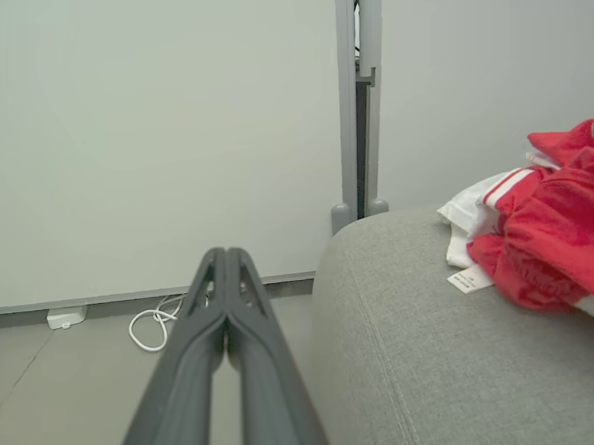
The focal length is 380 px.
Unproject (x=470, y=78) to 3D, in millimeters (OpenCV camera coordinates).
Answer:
(307, -259, 743)

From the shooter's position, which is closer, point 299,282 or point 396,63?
point 396,63

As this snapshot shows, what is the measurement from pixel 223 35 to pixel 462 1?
402 mm

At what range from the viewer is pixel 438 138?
2.583 ft

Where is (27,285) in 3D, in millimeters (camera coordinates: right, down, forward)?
(-661, 154, 818)

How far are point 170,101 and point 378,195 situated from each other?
1.516 ft

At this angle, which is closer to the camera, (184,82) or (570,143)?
(570,143)

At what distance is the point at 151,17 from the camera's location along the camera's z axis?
62.7cm

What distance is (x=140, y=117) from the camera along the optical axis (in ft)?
2.274

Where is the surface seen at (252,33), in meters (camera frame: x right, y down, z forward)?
(-0.079, -0.330, 0.662)

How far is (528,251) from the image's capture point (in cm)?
27.4

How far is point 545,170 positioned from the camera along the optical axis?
1.181 feet

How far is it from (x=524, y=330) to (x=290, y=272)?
61.9 centimetres

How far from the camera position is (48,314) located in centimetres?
87.7

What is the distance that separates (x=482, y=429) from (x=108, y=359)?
30.32 inches

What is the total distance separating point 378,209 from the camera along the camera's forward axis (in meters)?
0.837

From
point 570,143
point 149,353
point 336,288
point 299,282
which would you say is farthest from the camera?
point 299,282

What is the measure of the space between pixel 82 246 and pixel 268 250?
432 millimetres

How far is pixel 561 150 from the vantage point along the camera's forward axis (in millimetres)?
348

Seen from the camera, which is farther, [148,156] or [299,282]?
[299,282]

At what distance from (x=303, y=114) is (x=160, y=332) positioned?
58.0 centimetres

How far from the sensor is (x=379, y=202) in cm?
83.1

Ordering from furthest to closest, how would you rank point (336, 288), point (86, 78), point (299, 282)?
point (299, 282), point (86, 78), point (336, 288)
